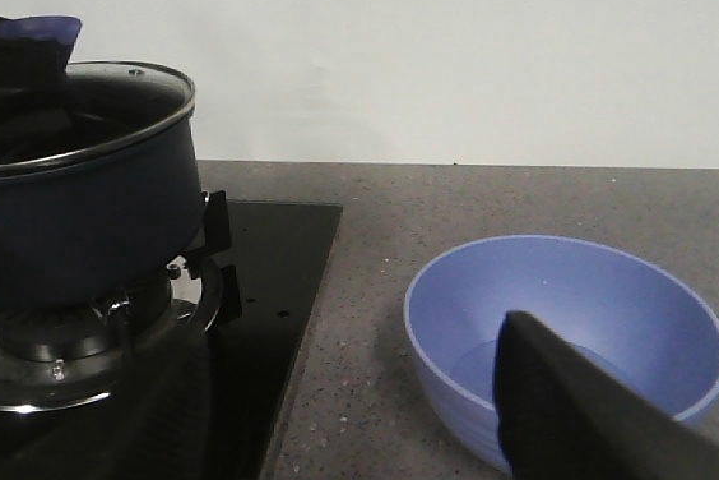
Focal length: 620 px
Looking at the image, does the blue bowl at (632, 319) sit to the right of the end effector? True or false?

true

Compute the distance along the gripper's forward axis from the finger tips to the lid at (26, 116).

23.9 cm

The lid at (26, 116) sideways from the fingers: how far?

left by 17.6 cm

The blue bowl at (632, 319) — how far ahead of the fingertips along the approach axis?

19.8 cm

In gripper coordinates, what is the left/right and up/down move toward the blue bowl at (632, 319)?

right by 15.4 cm, then down by 11.6 cm

